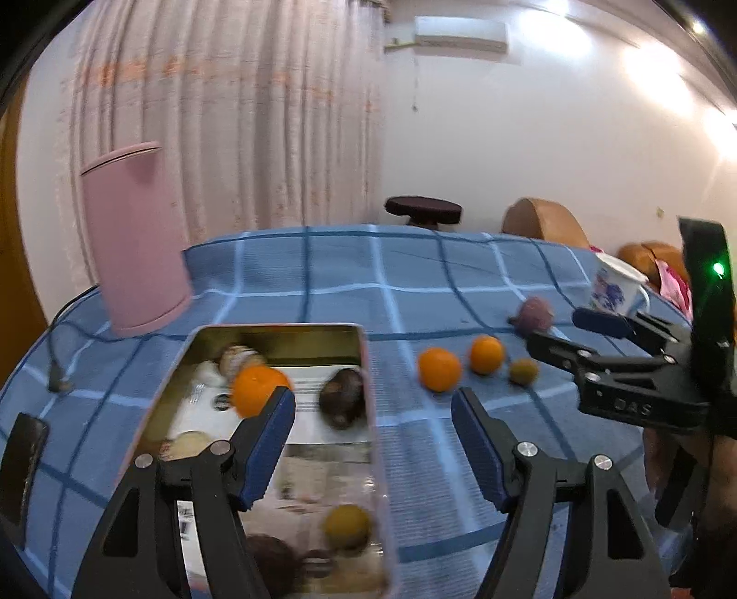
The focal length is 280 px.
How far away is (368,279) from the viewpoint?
0.391 metres

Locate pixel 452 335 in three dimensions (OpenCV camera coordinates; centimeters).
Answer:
(8.9, 2.0, 30.0)

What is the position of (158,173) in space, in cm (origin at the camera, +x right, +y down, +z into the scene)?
(-25.2, -17.0, 23.2)

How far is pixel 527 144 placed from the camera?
1864 millimetres

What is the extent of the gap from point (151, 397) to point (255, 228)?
49.78 inches

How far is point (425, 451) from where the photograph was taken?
0.596 feet

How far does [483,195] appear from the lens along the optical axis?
2270mm

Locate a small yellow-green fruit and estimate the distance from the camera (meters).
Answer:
(348, 525), 0.123 meters

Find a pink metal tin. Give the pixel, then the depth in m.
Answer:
[307,468], 0.165 m

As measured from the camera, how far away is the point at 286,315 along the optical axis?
0.326 m

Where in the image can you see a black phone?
(21,466)

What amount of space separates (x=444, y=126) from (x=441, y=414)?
262.4 centimetres

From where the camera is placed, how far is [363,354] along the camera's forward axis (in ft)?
0.663

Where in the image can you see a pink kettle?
[134, 240]

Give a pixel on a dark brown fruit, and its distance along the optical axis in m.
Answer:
[343, 401], 0.182 m

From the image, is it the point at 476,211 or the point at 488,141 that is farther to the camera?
the point at 476,211

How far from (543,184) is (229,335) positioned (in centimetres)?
271.4

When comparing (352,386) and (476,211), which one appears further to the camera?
(476,211)

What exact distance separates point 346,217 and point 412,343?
199.8 centimetres

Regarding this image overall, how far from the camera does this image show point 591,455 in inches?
6.38

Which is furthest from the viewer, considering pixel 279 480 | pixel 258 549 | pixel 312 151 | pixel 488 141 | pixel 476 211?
pixel 476 211

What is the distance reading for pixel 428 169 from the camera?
7.574ft
